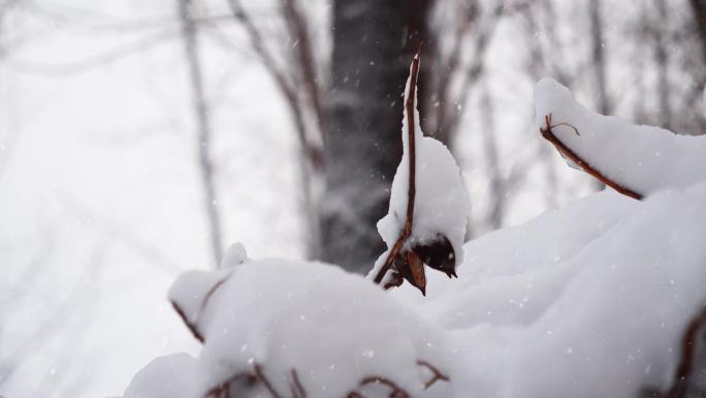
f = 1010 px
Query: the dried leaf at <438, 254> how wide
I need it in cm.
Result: About 1.7 centimeters across.
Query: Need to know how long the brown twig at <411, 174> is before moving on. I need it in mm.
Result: That's around 129 millimeters.
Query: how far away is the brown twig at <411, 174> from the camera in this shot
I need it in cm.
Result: Close to 54.5 centimeters.
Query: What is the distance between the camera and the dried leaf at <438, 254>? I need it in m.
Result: Maybe 0.553 meters.
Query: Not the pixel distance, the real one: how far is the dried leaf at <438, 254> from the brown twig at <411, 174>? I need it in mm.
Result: My estimate is 47 millimeters.
